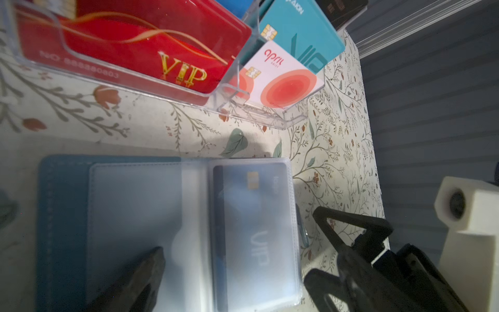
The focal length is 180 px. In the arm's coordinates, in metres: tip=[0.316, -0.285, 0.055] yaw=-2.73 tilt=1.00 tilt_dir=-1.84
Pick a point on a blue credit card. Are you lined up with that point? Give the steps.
Blue credit card: pixel (253, 223)
Spot straight below the gripper: (224, 250)
Offset right in the picture: about 0.018 m
Offset up in the picture: about 0.014 m
Picture right, in the arm's axes = (cos(yaw), sin(yaw)) = (cos(-2.73), sin(-2.73)) = (-0.916, -0.400)
Picture up, in the arm's axes = (-sin(yaw), cos(yaw)) = (0.400, -0.916)
Move = offset right * picture right + offset up * picture up = 0.018 * (-0.916, -0.400) + 0.014 * (0.400, -0.916) = (-0.011, -0.020) m
Goal = tip + move = (0.316, -0.285) + (-0.011, -0.020) = (0.305, -0.305) m
Length of the move = sqrt((-0.011)^2 + (-0.020)^2) = 0.023 m
Lined up (within 0.02 m)? 0.023 >= 0.02, so no
